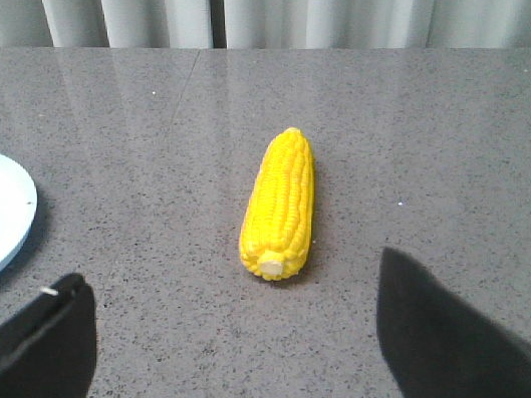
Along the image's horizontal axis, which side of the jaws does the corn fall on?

right

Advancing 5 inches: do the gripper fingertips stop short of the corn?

yes

